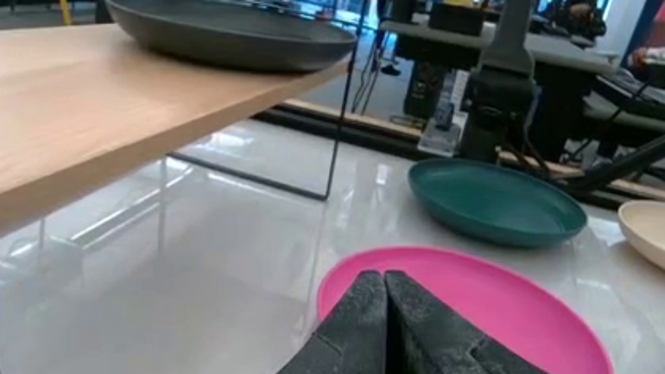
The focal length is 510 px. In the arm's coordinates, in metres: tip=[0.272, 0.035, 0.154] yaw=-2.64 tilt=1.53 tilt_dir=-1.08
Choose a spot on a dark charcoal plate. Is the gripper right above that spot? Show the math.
Dark charcoal plate: pixel (225, 34)
Spot straight below the gripper: below the picture
Offset right in the picture ≈ -0.083 m
Offset up in the picture ≈ 0.240 m
Picture right, in the arm's axes = (cos(yaw), sin(yaw)) = (cos(-2.64), sin(-2.64)) = (-0.877, -0.481)
Picture up, in the arm's axes = (-sin(yaw), cos(yaw)) = (0.481, -0.877)
Move = offset right * picture right + offset up * picture up = -0.083 * (-0.877, -0.481) + 0.240 * (0.481, -0.877) = (0.188, -0.171) m
New position = tip + move = (0.272, 0.035) + (0.188, -0.171) = (0.460, -0.136) m
Distance to move = sqrt(0.188^2 + (-0.171)^2) = 0.254 m
Lined up (within 0.02 m)? 0.254 >= 0.02, so no
